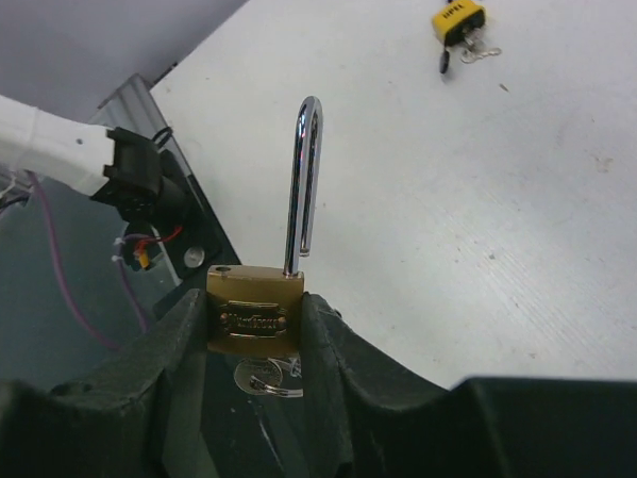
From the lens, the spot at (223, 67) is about 67.9 cm away.
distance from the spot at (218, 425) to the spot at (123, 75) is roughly 78.0 cm
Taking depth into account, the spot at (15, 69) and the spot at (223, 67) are 30.9 cm apart.
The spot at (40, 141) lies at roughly 42.3 cm from the camera.
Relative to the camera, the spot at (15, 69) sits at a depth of 63.1 cm.
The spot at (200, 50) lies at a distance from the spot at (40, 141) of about 36.1 cm.
